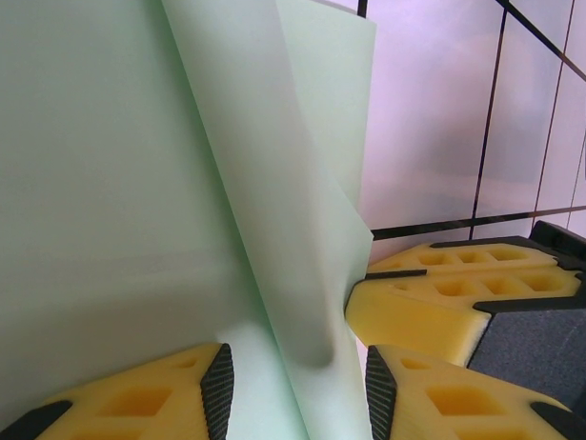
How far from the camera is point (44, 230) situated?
6.5cm

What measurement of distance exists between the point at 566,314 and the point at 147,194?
0.102m

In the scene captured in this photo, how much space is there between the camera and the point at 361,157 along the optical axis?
11.9cm

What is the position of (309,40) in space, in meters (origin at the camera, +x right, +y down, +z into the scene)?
(0.004, -0.046, 0.097)

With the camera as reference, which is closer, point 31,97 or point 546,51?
point 31,97

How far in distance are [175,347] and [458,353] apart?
0.071m

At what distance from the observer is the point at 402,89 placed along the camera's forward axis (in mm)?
127

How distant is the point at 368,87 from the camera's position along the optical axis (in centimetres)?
11.5

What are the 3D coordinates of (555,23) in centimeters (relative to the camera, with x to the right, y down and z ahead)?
(15.2, -11.3, 21.6)

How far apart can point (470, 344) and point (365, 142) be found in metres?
0.065

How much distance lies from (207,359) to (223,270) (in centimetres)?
2.1

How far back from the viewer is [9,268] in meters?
0.062

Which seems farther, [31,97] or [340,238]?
[340,238]

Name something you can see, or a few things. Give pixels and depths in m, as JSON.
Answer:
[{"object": "paper", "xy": [105, 183], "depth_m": 0.070}]

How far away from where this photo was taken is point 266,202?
0.089 m

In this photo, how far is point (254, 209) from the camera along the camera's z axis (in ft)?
0.292

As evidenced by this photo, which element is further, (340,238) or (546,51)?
(546,51)

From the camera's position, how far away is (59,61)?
0.062 meters
